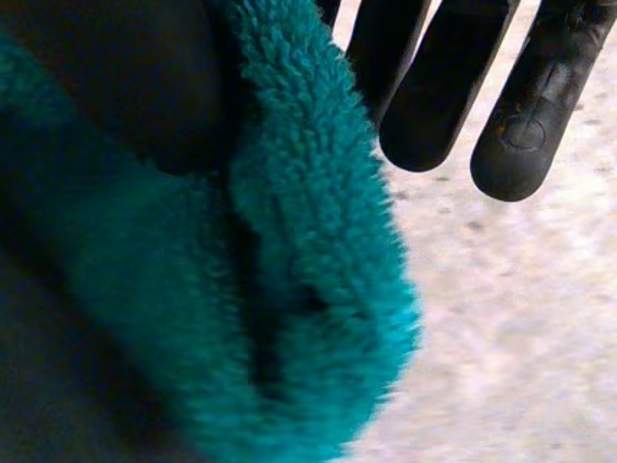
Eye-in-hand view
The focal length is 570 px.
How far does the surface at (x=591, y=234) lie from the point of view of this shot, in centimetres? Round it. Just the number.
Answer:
51
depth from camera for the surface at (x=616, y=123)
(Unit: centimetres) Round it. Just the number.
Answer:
50
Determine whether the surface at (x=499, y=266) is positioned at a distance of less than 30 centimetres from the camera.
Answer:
nope
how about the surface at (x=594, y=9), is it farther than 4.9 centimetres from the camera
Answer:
yep
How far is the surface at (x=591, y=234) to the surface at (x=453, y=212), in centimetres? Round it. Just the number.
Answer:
13
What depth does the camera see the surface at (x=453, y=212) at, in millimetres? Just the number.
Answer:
517
